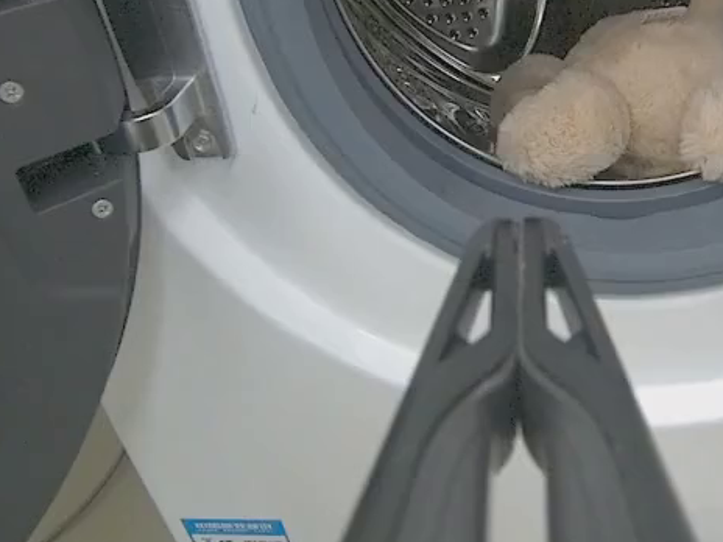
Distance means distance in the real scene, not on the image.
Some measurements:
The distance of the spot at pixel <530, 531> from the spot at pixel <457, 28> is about 451 millimeters.
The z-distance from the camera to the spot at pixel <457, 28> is 705 millimeters.
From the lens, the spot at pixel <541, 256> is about 96 millimeters away.
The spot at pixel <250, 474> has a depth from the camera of 502 millimeters.
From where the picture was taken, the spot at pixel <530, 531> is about 490 millimeters away.
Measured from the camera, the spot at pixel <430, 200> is 374 millimeters away.
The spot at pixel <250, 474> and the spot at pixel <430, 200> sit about 225 millimeters from each other.
